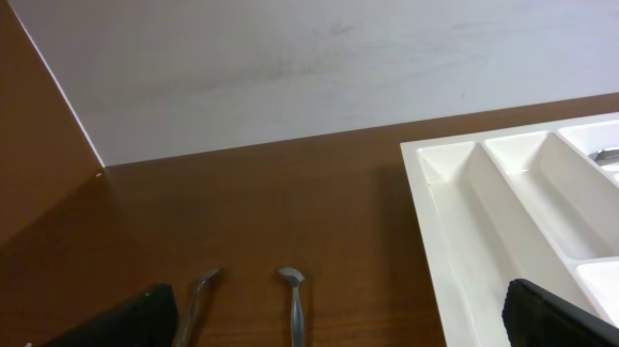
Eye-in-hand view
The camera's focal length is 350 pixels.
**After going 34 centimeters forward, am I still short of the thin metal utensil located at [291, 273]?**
No

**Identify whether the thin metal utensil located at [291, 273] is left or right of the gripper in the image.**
Left

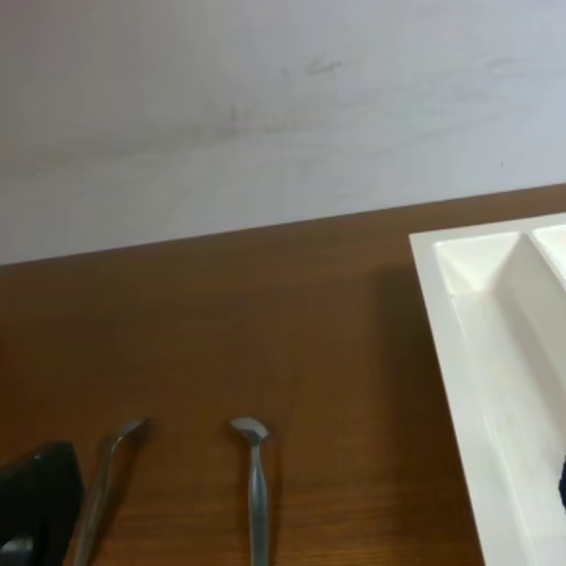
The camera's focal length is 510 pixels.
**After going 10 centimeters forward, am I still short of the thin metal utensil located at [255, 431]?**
Yes

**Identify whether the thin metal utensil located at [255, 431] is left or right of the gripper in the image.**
Left

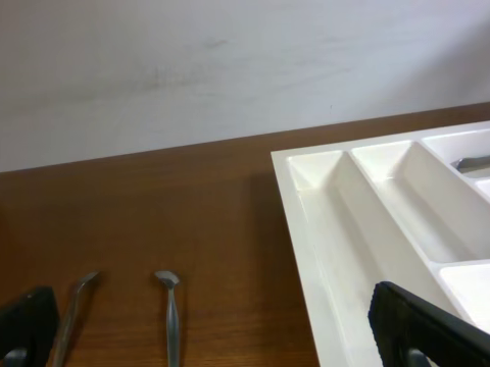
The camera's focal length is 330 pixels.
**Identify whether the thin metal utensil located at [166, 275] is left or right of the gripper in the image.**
Left

